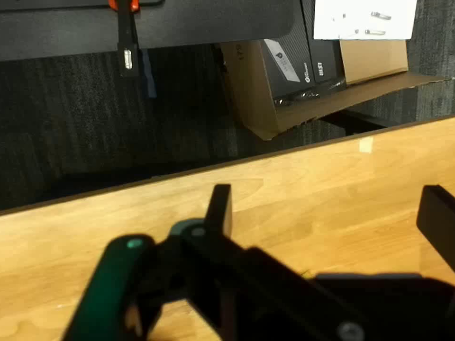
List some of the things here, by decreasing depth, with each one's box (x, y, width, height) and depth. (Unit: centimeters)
cardboard box: [220, 41, 225, 99], 105.4 cm
black product box: [301, 0, 44, 84], 101.5 cm
black product box: [261, 0, 54, 98], 99.6 cm

